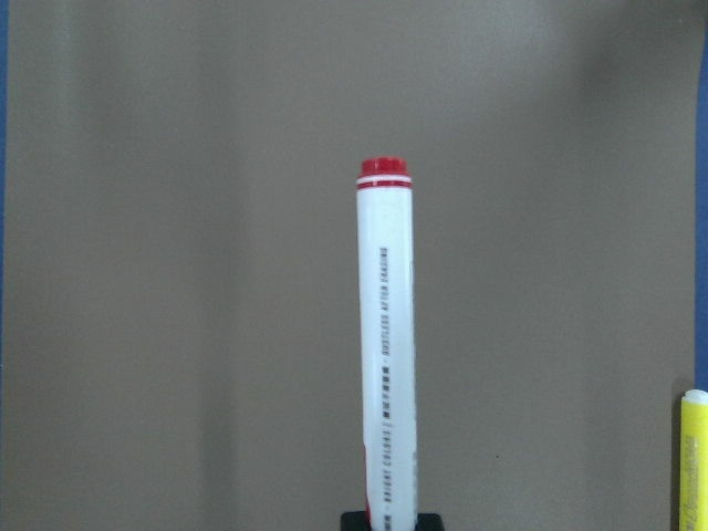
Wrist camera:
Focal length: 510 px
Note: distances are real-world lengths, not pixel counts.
(1) The spot at 264,70 to the spot at 547,357, how far?
Solution: ~22.5 cm
(2) Find the distance between the spot at 264,70 and the camera.
Solution: ~28.0 cm
(3) Guess how far the spot at 54,77 is from the lens.
Solution: ~27.1 cm
(4) Please report the distance between the lens and the spot at 625,472.
Solution: ~29.5 cm
(5) Checking: how far is the spot at 634,37 from my camera right now?
Solution: ~29.7 cm
